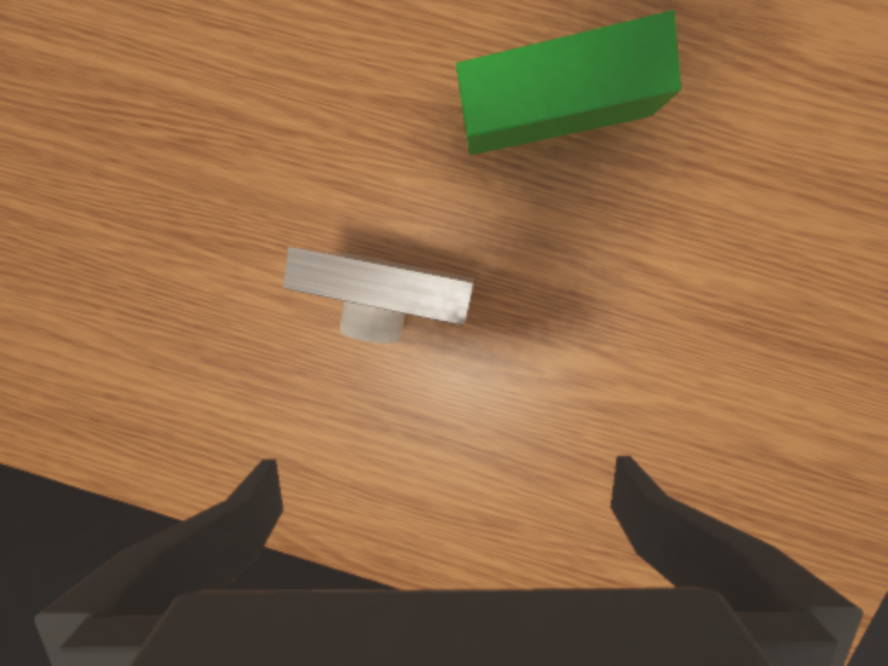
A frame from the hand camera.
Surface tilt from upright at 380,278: 90°
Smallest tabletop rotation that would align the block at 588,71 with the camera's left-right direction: 10°
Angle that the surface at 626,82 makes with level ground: 0°
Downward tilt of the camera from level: 79°
